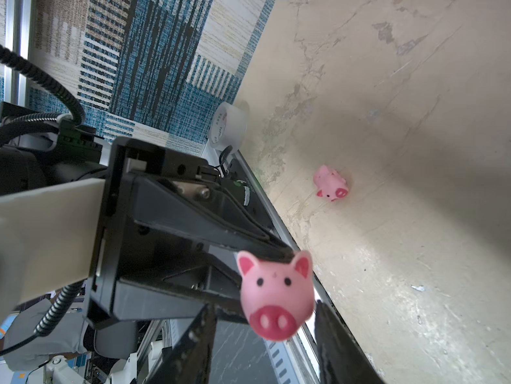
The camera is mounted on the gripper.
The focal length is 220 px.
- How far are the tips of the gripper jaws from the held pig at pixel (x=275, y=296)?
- 1.6 cm
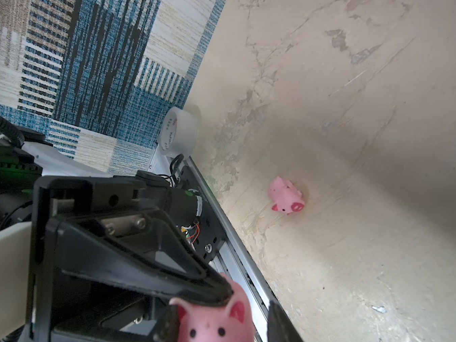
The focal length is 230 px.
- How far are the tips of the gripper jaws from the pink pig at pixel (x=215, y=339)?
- 0.9 cm
